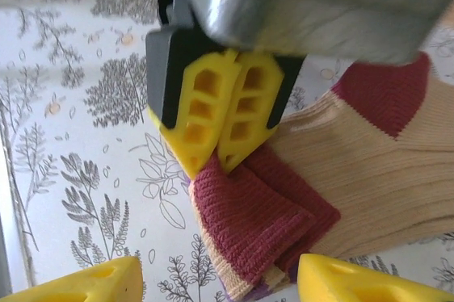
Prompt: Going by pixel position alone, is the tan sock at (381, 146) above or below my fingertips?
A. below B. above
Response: B. above

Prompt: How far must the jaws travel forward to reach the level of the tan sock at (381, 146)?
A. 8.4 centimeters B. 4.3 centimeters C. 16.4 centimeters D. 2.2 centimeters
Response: A. 8.4 centimeters

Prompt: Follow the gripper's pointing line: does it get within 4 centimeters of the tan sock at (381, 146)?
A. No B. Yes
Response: A. No

